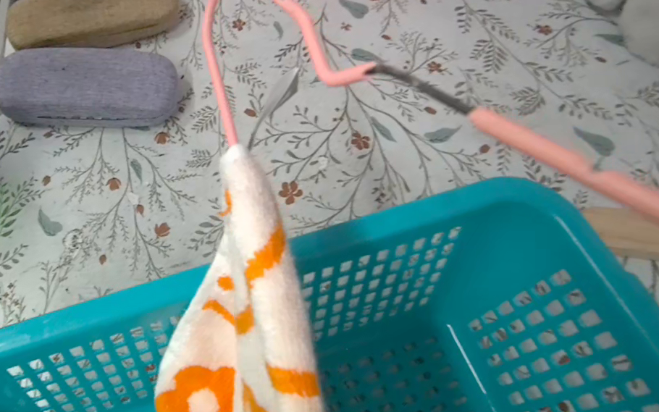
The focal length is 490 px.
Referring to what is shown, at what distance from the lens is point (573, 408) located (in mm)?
318

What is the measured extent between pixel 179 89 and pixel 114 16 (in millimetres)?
94

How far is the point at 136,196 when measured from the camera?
0.366 m

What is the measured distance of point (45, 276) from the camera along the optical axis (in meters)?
0.320

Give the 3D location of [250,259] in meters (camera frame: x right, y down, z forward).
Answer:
(-0.026, 0.016, 0.155)

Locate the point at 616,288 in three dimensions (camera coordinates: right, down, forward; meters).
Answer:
(0.128, 0.036, 0.284)

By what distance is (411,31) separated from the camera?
1.643 ft

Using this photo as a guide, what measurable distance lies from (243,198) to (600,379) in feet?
0.728

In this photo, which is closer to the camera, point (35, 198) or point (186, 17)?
point (35, 198)

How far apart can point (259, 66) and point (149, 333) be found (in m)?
0.279

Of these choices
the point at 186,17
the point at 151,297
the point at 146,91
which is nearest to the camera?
the point at 151,297

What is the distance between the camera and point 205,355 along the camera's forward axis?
0.784 feet

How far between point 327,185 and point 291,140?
0.048 m

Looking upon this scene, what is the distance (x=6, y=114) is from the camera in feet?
1.165

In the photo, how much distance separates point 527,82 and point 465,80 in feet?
0.170

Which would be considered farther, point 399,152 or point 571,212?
point 399,152

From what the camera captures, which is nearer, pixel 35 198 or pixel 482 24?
pixel 35 198

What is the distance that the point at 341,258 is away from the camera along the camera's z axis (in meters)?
0.270

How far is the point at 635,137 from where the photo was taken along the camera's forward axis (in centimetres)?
48.2

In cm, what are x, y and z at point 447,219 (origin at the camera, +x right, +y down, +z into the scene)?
(5.6, 0.6, 28.5)

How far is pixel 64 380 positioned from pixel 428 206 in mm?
214

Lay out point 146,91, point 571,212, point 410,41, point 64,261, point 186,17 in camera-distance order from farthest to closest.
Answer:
point 410,41 > point 186,17 > point 146,91 > point 64,261 > point 571,212

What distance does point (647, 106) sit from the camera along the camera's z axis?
49.9cm
